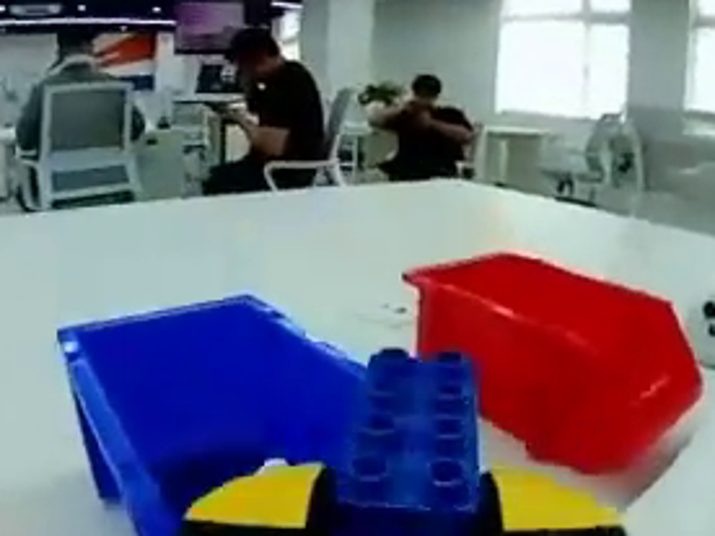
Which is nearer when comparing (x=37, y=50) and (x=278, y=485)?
(x=278, y=485)

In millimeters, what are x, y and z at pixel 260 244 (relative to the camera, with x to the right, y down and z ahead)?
(-122, -28, 679)

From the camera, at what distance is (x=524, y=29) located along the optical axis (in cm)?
506.0

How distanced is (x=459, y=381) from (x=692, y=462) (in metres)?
0.227

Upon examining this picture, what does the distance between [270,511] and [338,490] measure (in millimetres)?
19

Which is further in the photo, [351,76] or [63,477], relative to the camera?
[351,76]

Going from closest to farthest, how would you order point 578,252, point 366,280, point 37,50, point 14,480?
point 14,480, point 366,280, point 578,252, point 37,50

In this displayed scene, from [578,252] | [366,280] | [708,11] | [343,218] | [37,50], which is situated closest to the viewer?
[366,280]

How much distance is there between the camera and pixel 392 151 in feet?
12.942

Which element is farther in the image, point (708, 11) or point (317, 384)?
point (708, 11)

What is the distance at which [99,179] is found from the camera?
7.482 ft

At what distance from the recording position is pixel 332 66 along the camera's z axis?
5652 millimetres

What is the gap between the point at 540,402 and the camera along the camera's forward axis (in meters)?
0.279

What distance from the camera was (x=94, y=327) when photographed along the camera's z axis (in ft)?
0.786

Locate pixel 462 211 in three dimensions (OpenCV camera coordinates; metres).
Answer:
(0.181, -0.097, 0.931)

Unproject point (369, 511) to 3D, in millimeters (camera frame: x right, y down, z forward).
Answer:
(2, 49, 103)

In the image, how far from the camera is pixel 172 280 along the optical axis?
532 millimetres

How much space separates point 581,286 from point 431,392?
25.3 centimetres

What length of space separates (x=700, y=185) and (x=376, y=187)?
1.018 m

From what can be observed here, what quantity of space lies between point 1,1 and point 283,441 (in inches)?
241.38

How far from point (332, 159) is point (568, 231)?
172.8 centimetres

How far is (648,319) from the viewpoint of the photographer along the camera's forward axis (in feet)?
1.026

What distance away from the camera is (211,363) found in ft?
0.890
